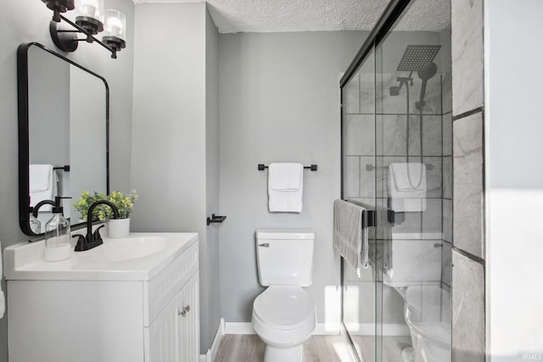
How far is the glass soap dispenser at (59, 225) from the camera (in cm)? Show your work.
Opposite edges: (58, 196), (58, 261)
Physical size ≈ 24.4 cm
Size in the image = 261 - 196 = 65 px
Focal length ≈ 290 px
Depth = focal length × physical size / size in the image = 290 × 24.4 / 65 = 108.9 cm
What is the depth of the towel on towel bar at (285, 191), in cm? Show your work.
Opposite edges: (285, 162), (285, 212)
Physical size ≈ 37.7 cm
Size in the image = 212 - 162 = 50 px
Depth = focal length × physical size / size in the image = 290 × 37.7 / 50 = 218.7 cm
